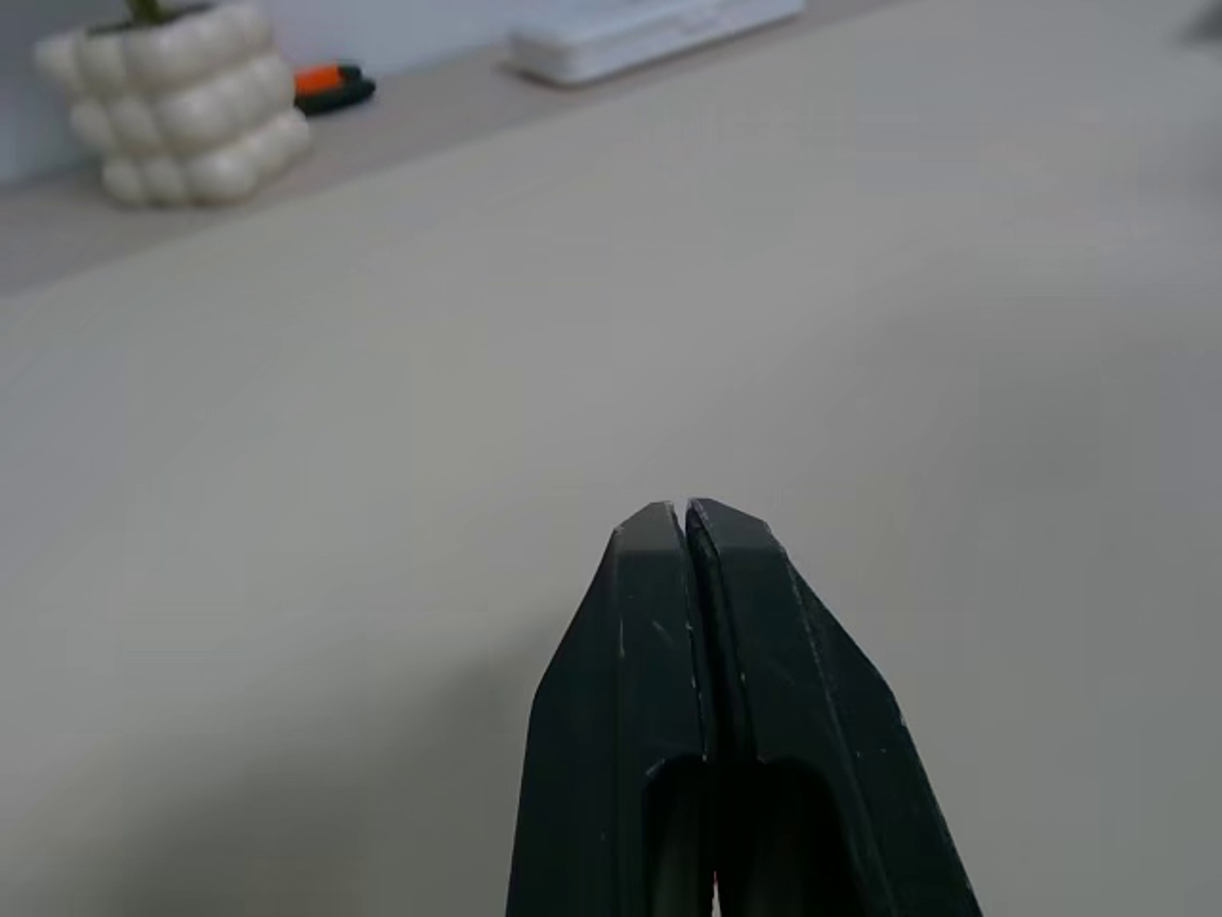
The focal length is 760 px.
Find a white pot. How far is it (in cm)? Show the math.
Location: (178, 127)
Opposite edges: (75, 130), (293, 90)
Apparent size = √((293 - 75)² + (130 - 90)²) = 222 px
Physical size ≈ 10.5 cm
Depth = focal length × physical size / apparent size = 760 × 10.5 / 222 = 35.9 cm
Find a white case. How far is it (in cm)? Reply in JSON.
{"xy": [650, 29], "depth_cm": 44.3}
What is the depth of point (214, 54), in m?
0.353
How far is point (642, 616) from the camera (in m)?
0.069
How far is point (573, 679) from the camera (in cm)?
6.6
